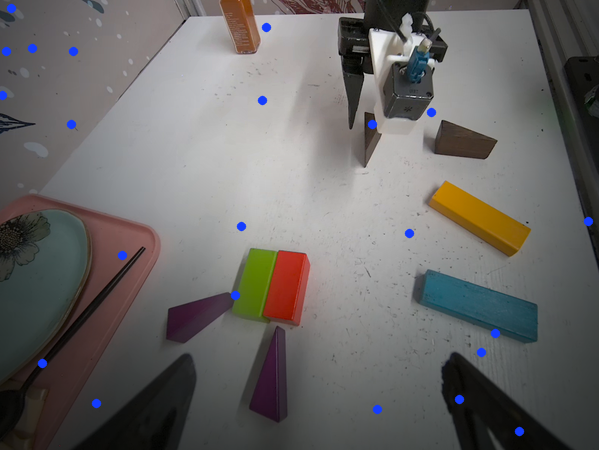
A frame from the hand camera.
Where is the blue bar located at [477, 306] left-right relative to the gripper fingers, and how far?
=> About 13.8 cm to the right.
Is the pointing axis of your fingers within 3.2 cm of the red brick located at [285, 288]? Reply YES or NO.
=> NO.
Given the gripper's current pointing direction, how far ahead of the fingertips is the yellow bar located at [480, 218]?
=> 16.7 cm or so.
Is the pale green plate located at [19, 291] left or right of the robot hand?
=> From what I can see, left.
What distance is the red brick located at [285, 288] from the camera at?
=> It's about 23.4 cm away.
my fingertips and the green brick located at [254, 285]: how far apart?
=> About 15.5 cm straight-line.
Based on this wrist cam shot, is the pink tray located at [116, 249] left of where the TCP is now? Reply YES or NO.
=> YES.
